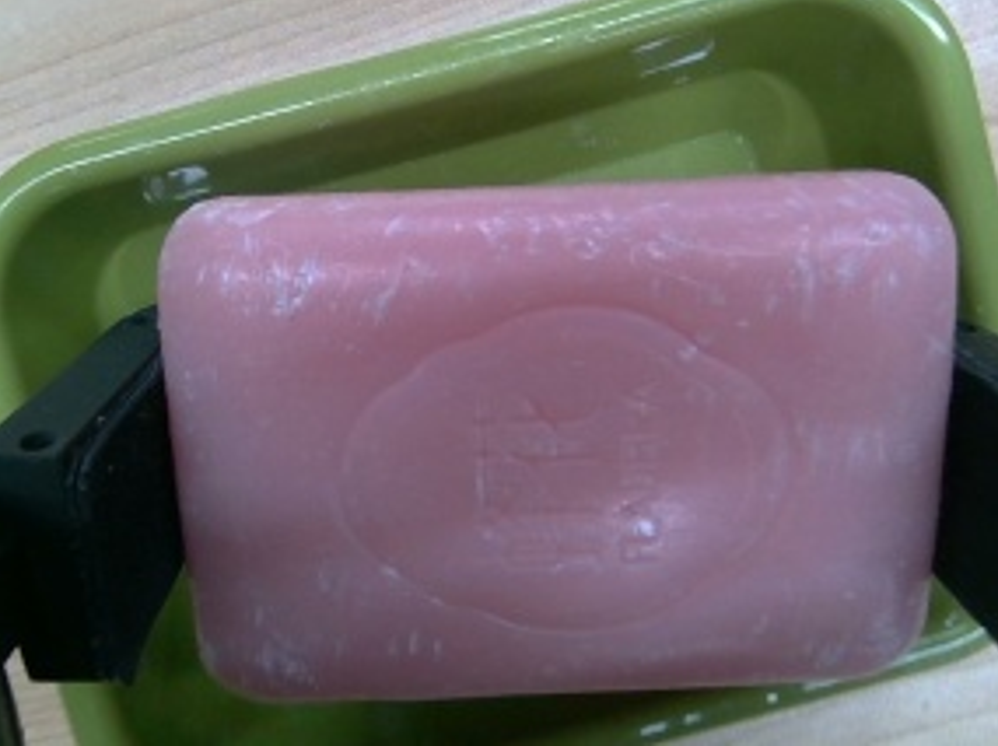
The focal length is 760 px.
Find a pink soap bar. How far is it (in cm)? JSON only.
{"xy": [558, 404], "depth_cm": 7.2}
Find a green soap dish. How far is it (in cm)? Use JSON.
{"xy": [772, 64], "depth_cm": 10.4}
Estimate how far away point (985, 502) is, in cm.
7.4
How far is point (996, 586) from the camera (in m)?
0.073
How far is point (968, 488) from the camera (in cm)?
7.6
